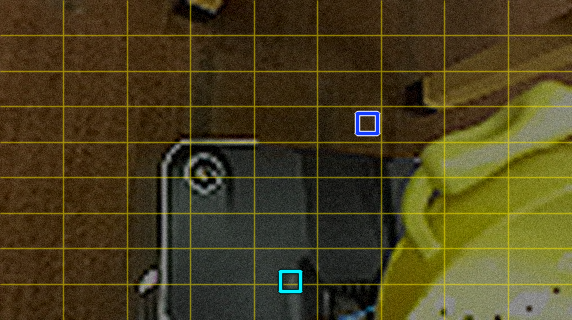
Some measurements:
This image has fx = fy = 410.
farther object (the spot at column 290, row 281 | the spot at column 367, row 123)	the spot at column 367, row 123
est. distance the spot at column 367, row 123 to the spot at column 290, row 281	67.1 cm
